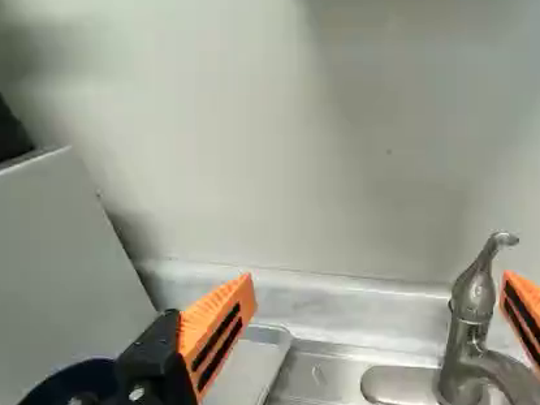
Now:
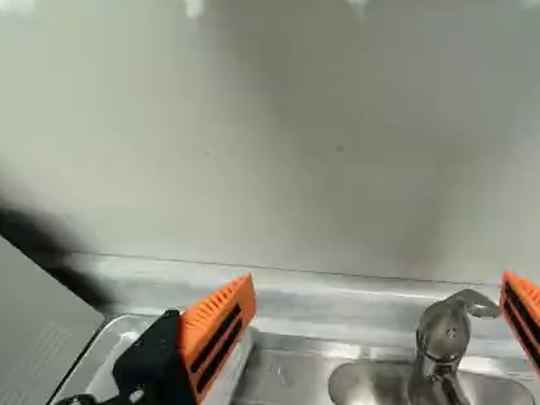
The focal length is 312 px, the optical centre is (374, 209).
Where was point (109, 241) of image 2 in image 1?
[184, 243]
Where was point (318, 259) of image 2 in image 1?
[357, 261]
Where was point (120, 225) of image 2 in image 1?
[196, 226]
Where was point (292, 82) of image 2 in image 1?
[361, 100]
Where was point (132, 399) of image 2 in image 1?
on the gripper
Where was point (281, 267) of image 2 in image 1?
[324, 270]
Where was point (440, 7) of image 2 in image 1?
[463, 49]
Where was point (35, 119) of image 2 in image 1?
[166, 129]
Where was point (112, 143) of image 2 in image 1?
[218, 149]
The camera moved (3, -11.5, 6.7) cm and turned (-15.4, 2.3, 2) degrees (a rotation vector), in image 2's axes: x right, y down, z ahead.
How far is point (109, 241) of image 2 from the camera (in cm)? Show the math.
Match in image 1: (184, 243)
Lens distortion: small
Corrected for the turn = (184, 243) rotated by (15.4, -2.3, -2) degrees = (165, 165)
Parallax in y = 165 - 241 = -76 px
Pixels from centre = 165 - 209 = -44 px
Depth = (focal length · move down - pixels from centre · move ahead) / parallax = (312 · (-11.5) - (-44) · 6.7) / (-76) = (-3588 - (-294.8)) / (-76) = -3293.2 / (-76) = 43.3 cm
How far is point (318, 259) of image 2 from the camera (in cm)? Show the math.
Match in image 1: (357, 261)
Lens distortion: small
Corrected for the turn = (357, 261) rotated by (15.4, -2.3, -2) degrees = (345, 177)
Parallax in y = 177 - 259 = -82 px
Pixels from centre = 177 - 209 = -32 px
Depth = (focal length · move down - pixels from centre · move ahead) / parallax = (312 · (-11.5) - (-32) · 6.7) / (-82) = (-3588 - (-214.4)) / (-82) = -3373.6 / (-82) = 41.1 cm
